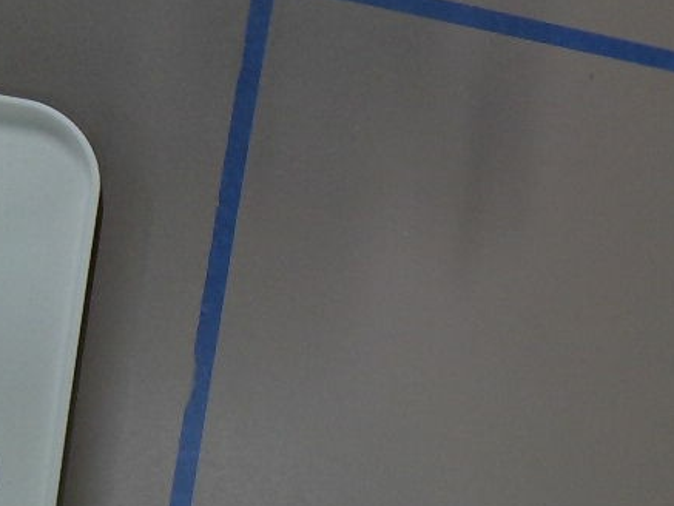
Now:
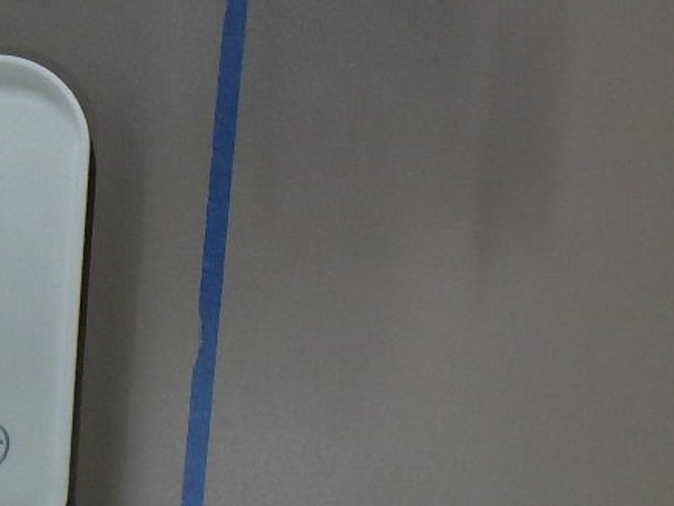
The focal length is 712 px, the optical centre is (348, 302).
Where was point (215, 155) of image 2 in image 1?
[220, 205]
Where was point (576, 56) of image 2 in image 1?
[566, 134]
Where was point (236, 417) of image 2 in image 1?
[224, 458]
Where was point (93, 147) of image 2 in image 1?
[103, 191]
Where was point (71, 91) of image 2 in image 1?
[85, 136]
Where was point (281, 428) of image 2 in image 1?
[267, 471]
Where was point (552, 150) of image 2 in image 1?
[540, 220]
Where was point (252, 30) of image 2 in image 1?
[263, 88]
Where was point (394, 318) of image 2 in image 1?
[381, 370]
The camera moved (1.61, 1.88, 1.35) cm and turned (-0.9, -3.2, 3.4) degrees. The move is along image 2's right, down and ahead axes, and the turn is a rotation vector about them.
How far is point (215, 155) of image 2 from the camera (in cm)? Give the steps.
Match in image 1: (220, 205)
Lens distortion: small
Without the rotation = (220, 205) rotated by (0.9, 3.2, -3.4) degrees = (255, 201)
Shift in y = 201 − 155 = 46 px
Pixels from centre = 201 − 302 = -101 px
Depth = (focal length × move down − pixels from centre × move ahead) / shift = (712 × 1.88 − (-101) × 1.35) / 46 = (1338.56 − (-136.35)) / 46 = 1474.91 / 46 = 32.1 cm
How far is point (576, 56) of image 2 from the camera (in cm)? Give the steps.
Match in image 1: (566, 134)
Lens distortion: small
Without the rotation = (566, 134) rotated by (0.9, 3.2, -3.4) degrees = (600, 105)
Shift in y = 105 − 56 = 49 px
Pixels from centre = 105 − 302 = -197 px
Depth = (focal length × move down − pixels from centre × move ahead) / shift = (712 × 1.88 − (-197) × 1.35) / 49 = (1338.56 − (-265.95)) / 49 = 1604.51 / 49 = 32.7 cm
